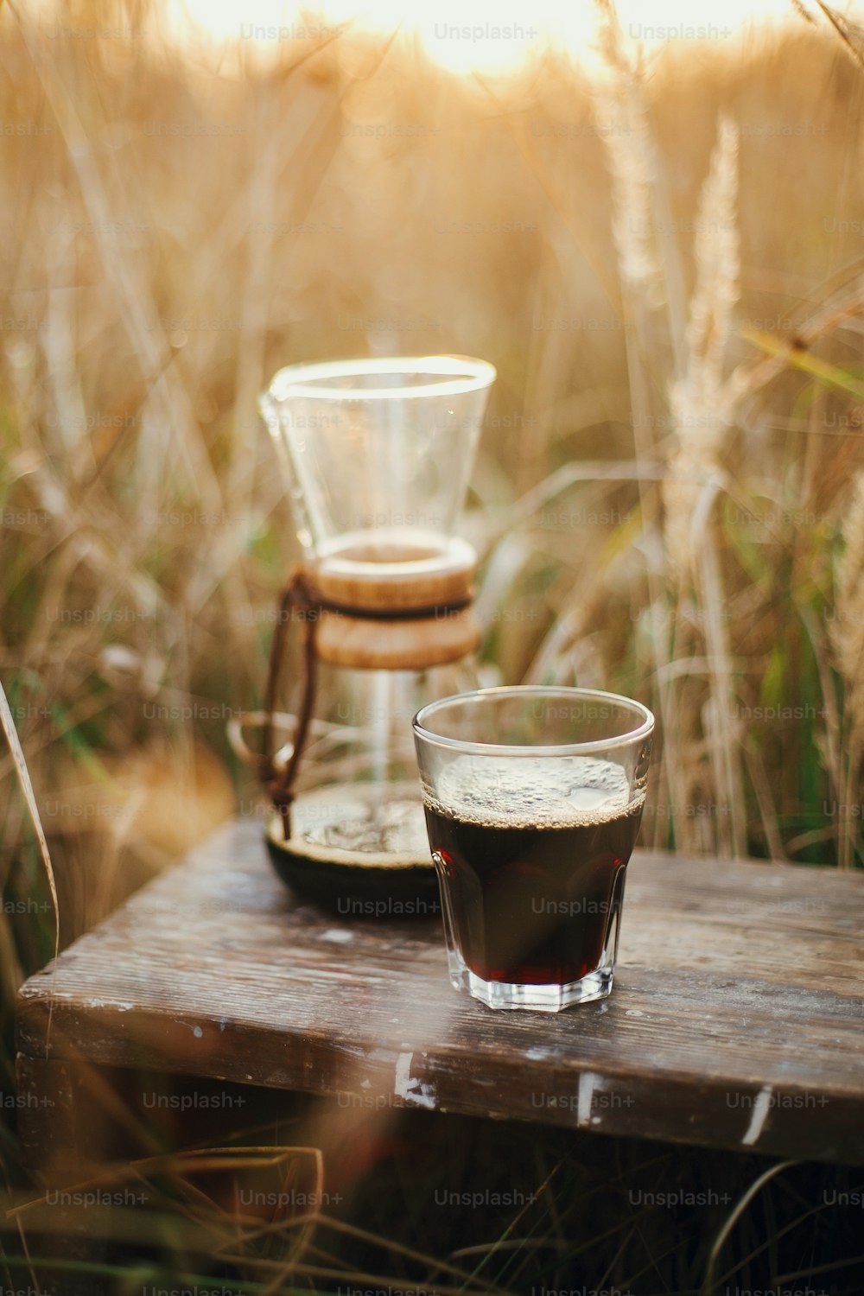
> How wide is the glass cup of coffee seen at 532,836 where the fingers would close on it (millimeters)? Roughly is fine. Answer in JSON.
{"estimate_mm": 72}
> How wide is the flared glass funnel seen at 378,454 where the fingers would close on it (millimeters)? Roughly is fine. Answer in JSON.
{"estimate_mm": 90}
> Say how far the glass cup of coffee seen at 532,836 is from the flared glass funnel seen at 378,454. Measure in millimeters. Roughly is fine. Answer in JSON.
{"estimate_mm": 179}
